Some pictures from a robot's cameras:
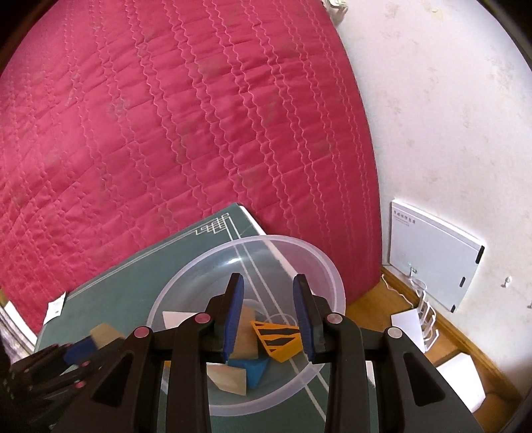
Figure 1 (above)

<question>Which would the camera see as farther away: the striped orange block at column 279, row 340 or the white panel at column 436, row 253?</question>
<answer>That's the white panel.</answer>
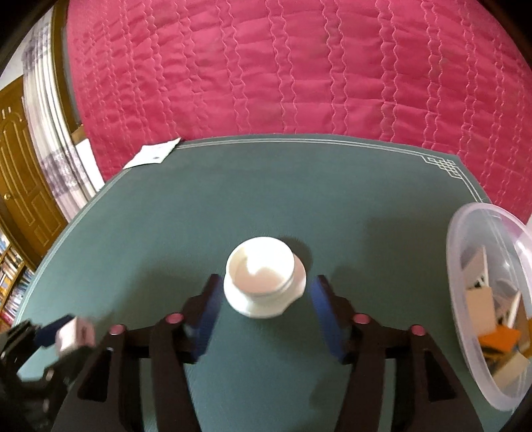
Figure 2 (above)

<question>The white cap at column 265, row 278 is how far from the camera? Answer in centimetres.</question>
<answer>That's 13.5 cm.</answer>
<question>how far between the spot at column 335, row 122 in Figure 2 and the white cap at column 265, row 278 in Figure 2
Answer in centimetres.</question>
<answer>It comes to 34.3 cm.</answer>
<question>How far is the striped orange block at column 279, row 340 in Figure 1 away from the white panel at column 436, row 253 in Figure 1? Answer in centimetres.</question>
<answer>Straight line: 67.9 cm.</answer>
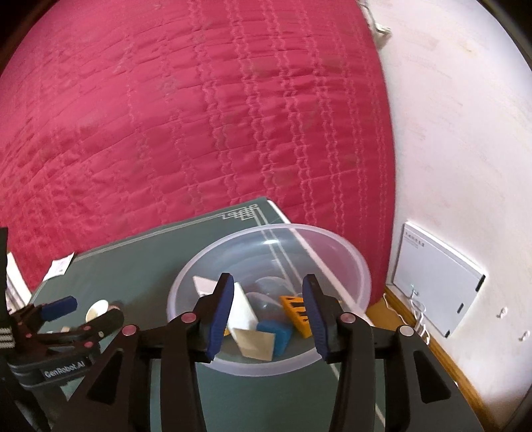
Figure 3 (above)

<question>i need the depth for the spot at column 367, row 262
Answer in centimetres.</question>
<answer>The spot at column 367, row 262 sits about 74.8 cm away.</answer>
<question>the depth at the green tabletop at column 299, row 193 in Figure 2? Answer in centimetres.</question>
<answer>I'd estimate 23.3 cm.</answer>
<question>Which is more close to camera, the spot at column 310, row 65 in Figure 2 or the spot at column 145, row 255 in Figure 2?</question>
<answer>the spot at column 145, row 255 in Figure 2</answer>
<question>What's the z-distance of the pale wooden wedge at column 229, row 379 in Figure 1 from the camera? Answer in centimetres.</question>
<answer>It's about 12.9 cm away.</answer>
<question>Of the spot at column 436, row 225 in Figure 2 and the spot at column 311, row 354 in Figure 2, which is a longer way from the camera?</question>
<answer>Farther: the spot at column 436, row 225 in Figure 2</answer>
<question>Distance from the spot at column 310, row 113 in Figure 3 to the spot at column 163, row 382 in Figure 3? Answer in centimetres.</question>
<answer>Close to 58.6 cm.</answer>
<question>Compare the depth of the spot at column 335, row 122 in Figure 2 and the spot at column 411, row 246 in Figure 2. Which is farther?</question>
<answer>The spot at column 335, row 122 in Figure 2 sits farther back.</answer>
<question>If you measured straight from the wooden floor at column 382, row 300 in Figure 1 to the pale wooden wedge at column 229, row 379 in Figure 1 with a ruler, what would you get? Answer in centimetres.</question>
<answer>It comes to 94.8 cm.</answer>
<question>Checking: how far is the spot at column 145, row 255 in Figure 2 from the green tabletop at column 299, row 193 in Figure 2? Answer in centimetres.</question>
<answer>~18.8 cm</answer>
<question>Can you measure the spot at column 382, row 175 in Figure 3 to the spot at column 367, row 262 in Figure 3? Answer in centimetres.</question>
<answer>Approximately 34.7 cm.</answer>
